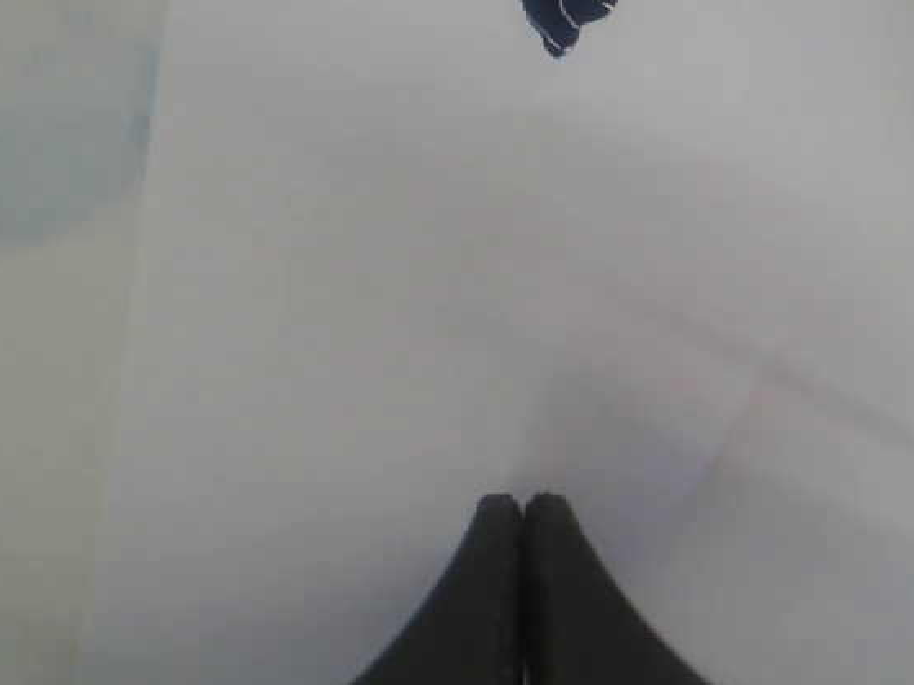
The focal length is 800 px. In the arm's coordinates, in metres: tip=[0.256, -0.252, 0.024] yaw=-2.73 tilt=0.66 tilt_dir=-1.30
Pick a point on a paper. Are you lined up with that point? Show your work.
Paper: pixel (481, 314)
Going straight down, the gripper lands at: (511, 559)
Gap right in the image ≈ -0.006 m
Gap up in the image ≈ 0.042 m
Image right, in the arm's axes = (cos(yaw), sin(yaw)) = (cos(-2.73), sin(-2.73)) = (-0.916, -0.400)
Image up, in the arm's axes = (-sin(yaw), cos(yaw)) = (0.400, -0.916)
Move = gap right · image right + gap up · image up = -0.006 · (-0.916, -0.400) + 0.042 · (0.400, -0.916) = (0.022, -0.036) m
Target = tip + move = (0.256, -0.252) + (0.022, -0.036) = (0.278, -0.288) m
Distance to move = √(0.022² + (-0.036)²) = 0.042 m
Lined up (within 0.02 m)? 0.042 ≥ 0.02, so no
